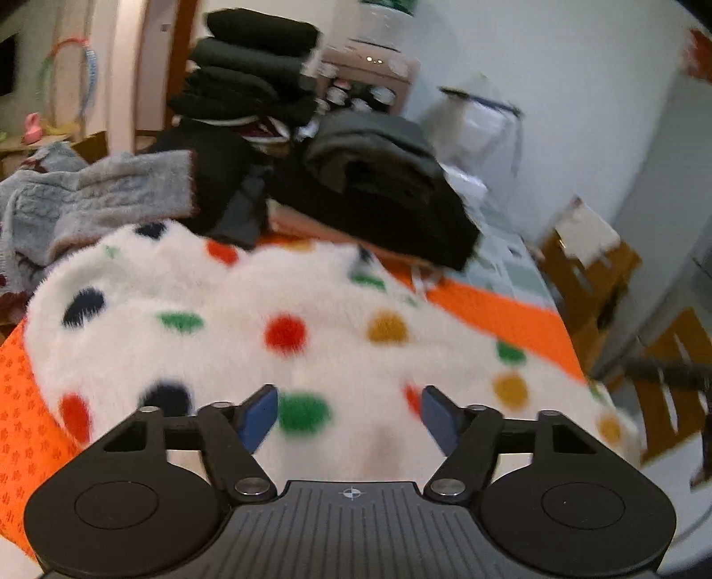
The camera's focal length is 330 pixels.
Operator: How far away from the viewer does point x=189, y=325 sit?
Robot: Maybe 22.1 centimeters.
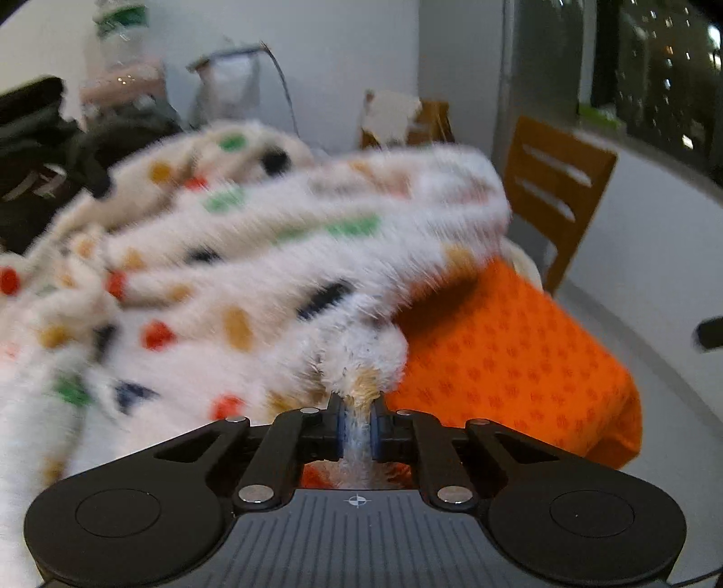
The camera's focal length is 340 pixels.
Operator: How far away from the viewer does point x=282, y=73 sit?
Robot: Maybe 102.5 centimeters.
